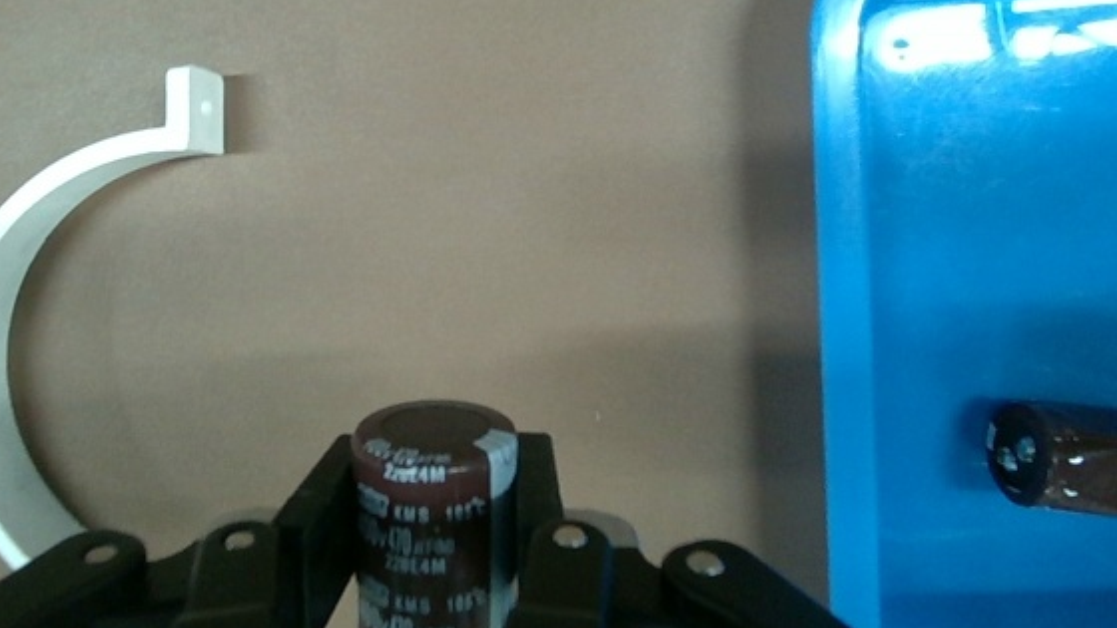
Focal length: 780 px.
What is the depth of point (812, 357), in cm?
24.7
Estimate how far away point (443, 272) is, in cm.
25.1
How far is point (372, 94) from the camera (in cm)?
24.7
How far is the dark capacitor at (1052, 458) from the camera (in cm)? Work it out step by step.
Actual size: about 3.0 cm
Edge pixels: (1048, 506), (1058, 405)
Apparent size = sqrt((1058 - 1048)^2 + (506 - 405)^2) = 101 px
Depth = focal length * actual size / apparent size = 780 * 3.0 / 101 = 23.2 cm
